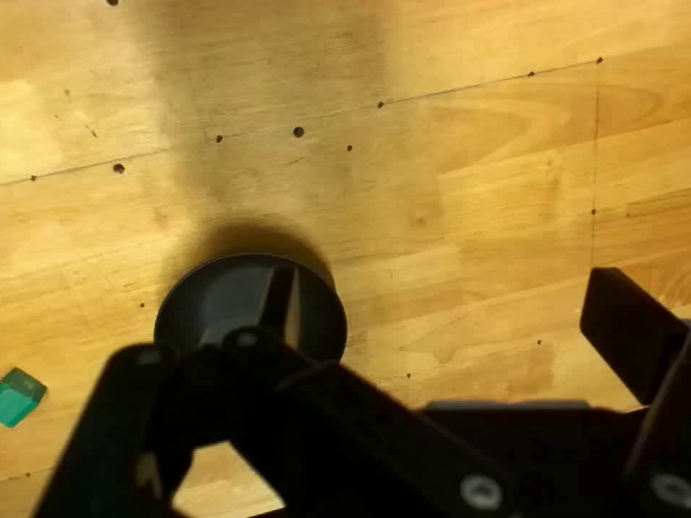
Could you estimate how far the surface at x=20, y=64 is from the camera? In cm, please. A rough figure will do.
About 42 centimetres from the camera.
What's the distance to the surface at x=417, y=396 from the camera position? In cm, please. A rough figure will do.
About 60 centimetres.
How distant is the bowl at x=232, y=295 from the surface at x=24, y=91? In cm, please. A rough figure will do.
roughly 24 centimetres
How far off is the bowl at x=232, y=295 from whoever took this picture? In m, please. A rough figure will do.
Around 0.51 metres.
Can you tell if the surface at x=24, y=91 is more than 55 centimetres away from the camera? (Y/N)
N
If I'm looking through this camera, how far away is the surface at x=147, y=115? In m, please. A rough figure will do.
The depth is 0.45 metres.
